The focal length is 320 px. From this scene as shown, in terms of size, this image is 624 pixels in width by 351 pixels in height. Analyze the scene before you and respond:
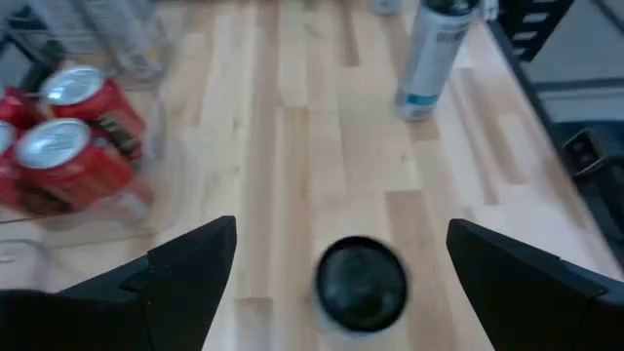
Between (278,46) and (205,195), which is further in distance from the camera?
(278,46)

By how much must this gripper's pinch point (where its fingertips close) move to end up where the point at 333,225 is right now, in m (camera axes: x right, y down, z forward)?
(0.012, 0.035, 0.252)

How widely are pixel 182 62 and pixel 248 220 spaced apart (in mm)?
307

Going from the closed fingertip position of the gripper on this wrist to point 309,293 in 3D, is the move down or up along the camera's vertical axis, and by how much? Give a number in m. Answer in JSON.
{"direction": "down", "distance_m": 0.100}

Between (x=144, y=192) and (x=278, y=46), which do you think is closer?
(x=144, y=192)

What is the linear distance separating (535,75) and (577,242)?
5.115 feet

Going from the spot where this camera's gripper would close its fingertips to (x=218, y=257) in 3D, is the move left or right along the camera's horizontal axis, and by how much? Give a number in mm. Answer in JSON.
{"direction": "left", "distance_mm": 38}

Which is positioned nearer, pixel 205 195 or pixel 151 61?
pixel 205 195

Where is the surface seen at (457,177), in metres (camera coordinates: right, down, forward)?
(0.177, -0.001, 0.391)

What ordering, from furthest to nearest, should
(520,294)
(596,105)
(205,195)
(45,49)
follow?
(596,105), (45,49), (205,195), (520,294)

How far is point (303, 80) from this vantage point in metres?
0.483

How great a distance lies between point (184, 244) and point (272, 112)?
386 mm

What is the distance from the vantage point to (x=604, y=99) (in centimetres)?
146.2

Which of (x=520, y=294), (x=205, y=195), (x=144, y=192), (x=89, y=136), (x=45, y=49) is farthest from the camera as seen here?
(x=45, y=49)

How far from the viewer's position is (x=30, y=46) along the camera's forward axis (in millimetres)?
449

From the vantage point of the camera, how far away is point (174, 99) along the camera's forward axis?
1.529 feet

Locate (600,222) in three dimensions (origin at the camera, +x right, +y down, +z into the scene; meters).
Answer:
(0.325, 0.051, 0.356)

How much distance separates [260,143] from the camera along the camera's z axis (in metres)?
0.423

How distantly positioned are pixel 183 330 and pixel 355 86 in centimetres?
44.7

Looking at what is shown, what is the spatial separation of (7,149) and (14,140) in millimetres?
10

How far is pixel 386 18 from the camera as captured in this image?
0.561 metres

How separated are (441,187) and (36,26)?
594mm

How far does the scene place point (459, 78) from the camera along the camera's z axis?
480 millimetres

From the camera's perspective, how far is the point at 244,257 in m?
0.344

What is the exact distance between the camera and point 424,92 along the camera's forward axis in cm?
39.0

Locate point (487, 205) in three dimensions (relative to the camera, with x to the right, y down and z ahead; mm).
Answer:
(205, 32, 371)

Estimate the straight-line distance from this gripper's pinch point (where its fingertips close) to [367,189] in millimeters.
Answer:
281
